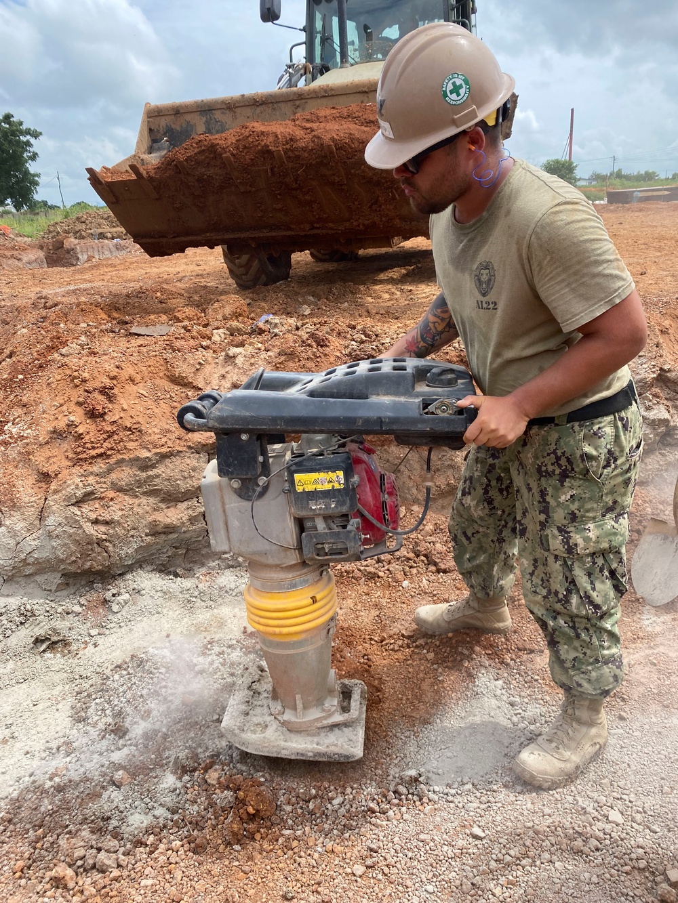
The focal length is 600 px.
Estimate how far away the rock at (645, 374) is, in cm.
351.2
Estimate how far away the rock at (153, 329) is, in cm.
401.2
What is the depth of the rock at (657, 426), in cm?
352.3
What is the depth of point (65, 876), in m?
1.714
